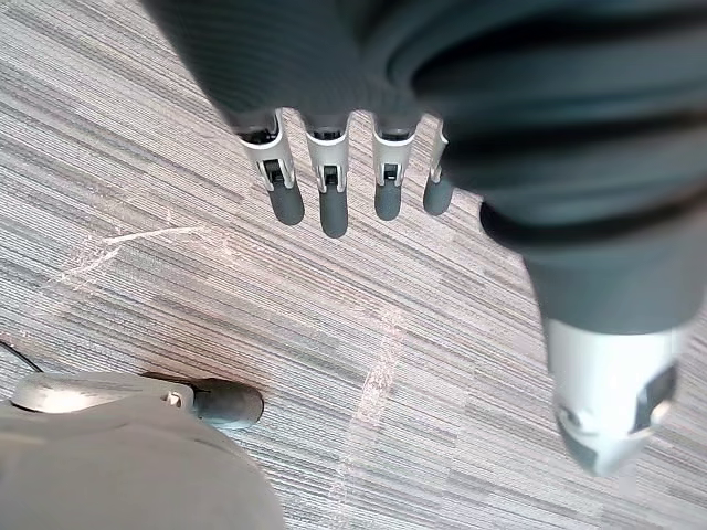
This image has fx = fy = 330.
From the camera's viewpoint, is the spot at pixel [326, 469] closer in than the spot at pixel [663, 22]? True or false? false
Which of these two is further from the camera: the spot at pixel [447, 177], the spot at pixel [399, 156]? the spot at pixel [399, 156]
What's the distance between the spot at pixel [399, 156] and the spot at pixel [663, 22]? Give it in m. roughly 0.112 meters
